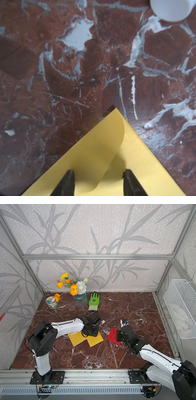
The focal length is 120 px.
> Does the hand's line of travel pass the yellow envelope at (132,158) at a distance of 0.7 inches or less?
no
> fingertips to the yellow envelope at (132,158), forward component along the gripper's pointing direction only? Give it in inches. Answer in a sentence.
In the gripper's forward direction, the gap from the tips to the yellow envelope at (132,158) measures 0.3 inches.
